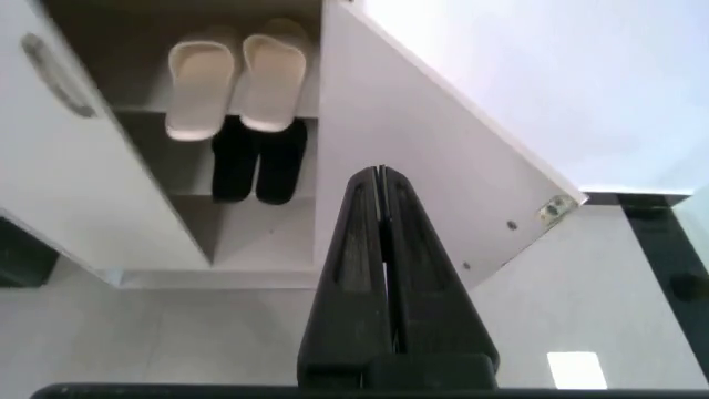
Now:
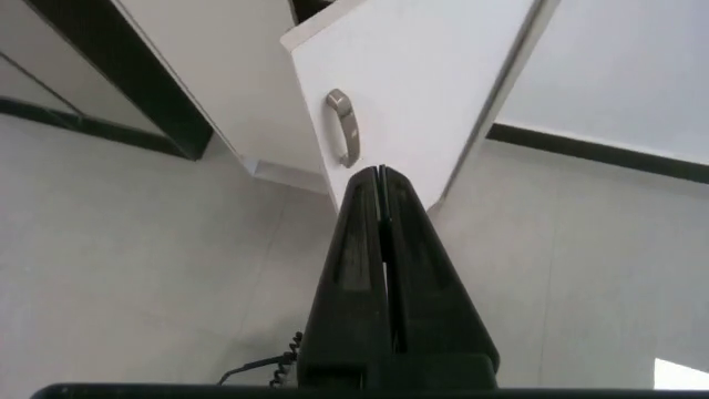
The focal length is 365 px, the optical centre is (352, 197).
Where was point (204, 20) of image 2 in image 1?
[20, 144]
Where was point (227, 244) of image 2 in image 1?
[93, 376]
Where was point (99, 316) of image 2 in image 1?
out of view
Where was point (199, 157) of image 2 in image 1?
[44, 283]
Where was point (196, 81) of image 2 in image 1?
[22, 204]
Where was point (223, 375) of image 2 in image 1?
out of view
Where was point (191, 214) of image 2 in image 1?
[37, 353]
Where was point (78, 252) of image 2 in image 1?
out of view
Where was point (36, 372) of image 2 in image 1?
out of view
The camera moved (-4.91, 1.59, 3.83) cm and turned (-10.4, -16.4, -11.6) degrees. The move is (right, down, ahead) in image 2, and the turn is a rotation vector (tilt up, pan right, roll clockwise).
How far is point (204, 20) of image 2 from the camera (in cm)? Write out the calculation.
Match in image 1: (20, 144)
Lens distortion: small
With the camera's turn undone = (20, 144) rotated by (10.4, 16.4, 11.6) degrees = (183, 41)
Parallax in x = 183 - 204 = -21 px
Pixels from centre = 183 - 352 = -169 px
Depth = (focal length * move right - pixels from centre * move ahead) / parallax = (365 * (-4.91) - (-169) * 3.83) / (-21) = (-1792.15 - (-647.27)) / (-21) = -1144.88 / (-21) = 54.5 cm
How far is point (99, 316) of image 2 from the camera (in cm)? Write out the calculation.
Match in image 1: out of view, so can't triangulate
Depth: about 107.3 cm
